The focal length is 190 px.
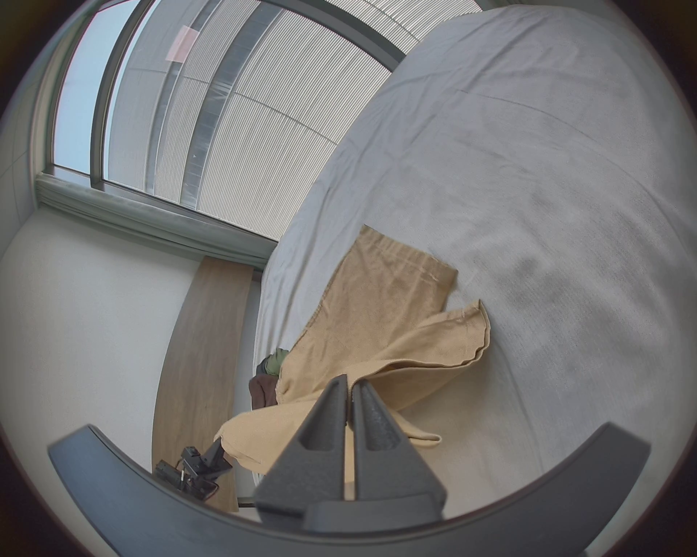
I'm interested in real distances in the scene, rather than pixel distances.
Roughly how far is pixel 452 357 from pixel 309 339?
35.9cm

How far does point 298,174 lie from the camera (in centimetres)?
105.8

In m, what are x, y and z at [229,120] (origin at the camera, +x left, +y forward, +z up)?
(0.647, 0.733, 0.865)

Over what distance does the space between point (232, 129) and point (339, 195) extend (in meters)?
0.857

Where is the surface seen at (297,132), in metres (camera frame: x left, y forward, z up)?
(0.284, 0.876, 0.818)

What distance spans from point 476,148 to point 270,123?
1082 mm

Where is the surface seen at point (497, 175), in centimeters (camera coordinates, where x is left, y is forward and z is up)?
(-18.3, 17.4, 12.6)

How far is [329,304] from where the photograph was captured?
416mm

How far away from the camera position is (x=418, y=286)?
0.761 feet

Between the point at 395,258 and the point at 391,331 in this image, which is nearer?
the point at 391,331

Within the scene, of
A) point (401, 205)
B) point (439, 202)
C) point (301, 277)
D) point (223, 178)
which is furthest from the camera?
point (223, 178)

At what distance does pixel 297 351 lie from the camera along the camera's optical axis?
1.465 feet

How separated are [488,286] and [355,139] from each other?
0.753 m

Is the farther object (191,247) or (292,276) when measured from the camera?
(191,247)

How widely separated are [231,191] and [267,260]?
21.58 inches

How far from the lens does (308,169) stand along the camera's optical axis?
104.4cm

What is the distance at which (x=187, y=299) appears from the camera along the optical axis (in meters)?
0.935

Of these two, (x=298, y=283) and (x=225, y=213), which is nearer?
(x=298, y=283)

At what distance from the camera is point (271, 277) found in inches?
41.85

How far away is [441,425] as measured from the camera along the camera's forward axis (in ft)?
0.521

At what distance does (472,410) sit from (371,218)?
360 millimetres

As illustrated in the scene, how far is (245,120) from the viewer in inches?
29.80

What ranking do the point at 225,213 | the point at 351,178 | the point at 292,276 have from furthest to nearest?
the point at 225,213
the point at 292,276
the point at 351,178
